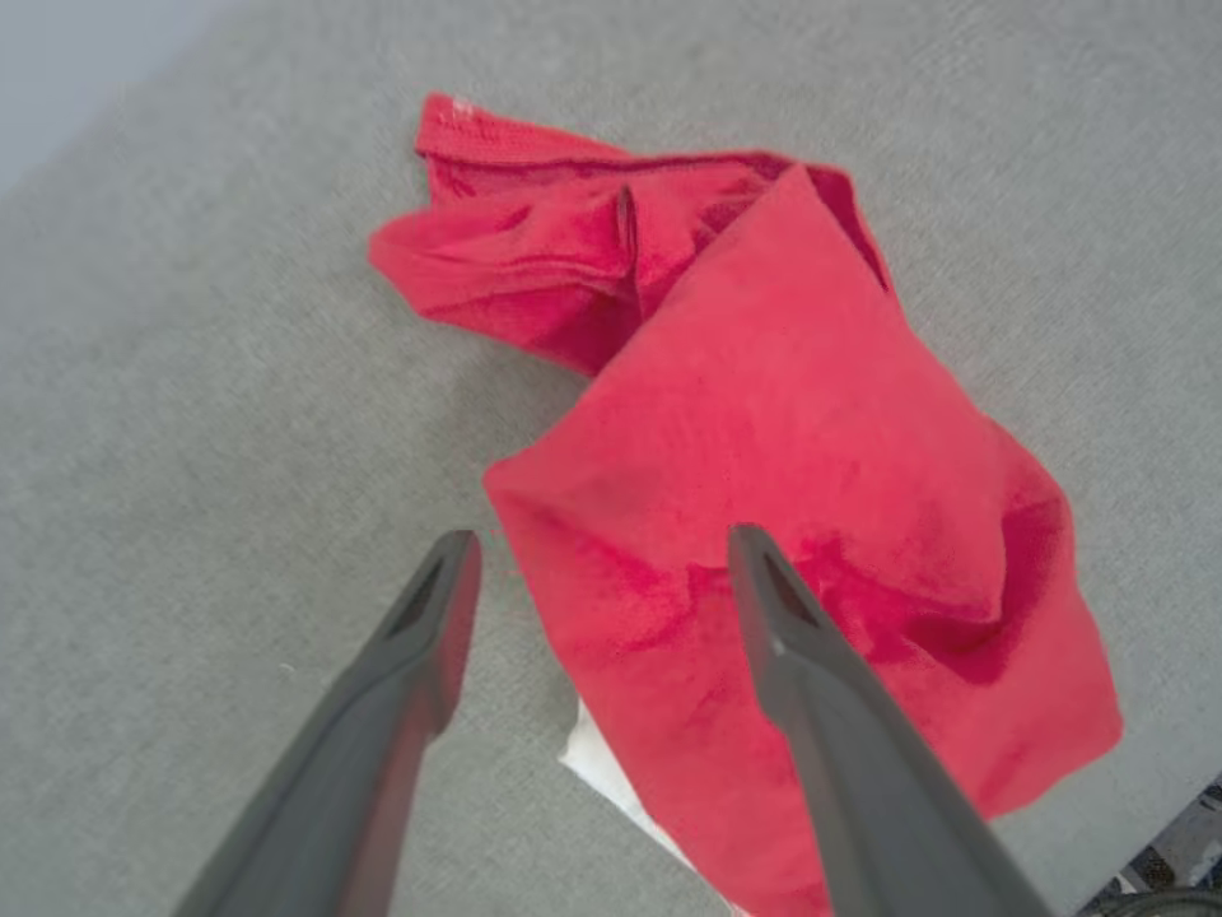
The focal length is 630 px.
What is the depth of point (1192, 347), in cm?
22.6
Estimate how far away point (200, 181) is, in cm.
21.3
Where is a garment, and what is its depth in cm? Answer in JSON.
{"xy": [794, 447], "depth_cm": 13.6}
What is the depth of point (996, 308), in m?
0.218
